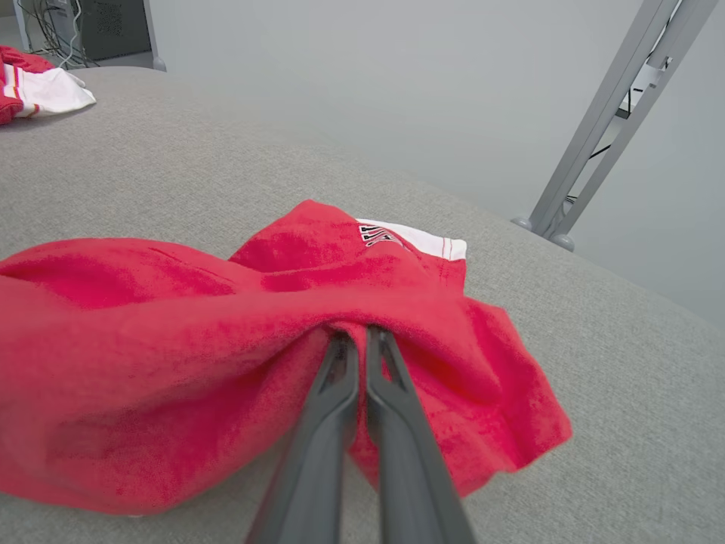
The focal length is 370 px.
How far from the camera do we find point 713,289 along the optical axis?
0.525 m

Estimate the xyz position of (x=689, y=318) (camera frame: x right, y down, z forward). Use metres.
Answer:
(0.273, 0.039, 0.305)

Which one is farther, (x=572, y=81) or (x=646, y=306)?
(x=572, y=81)

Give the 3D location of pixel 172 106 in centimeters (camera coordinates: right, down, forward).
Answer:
(-21.2, -18.5, 42.3)

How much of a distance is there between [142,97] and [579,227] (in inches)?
24.92

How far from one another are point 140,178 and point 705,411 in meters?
0.423

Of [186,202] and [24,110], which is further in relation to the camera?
[24,110]

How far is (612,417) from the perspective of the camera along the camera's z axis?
201mm

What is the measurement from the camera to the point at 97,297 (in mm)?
152

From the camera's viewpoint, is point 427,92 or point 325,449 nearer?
point 325,449

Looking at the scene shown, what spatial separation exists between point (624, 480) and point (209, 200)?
1.018ft

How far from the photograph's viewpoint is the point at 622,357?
0.788ft

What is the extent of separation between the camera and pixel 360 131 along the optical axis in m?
0.733

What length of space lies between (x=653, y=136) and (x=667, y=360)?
0.383 metres

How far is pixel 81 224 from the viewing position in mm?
242

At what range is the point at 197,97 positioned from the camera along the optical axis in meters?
0.469

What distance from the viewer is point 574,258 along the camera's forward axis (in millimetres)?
348

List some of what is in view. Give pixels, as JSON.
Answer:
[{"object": "red garment", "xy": [101, 362]}]
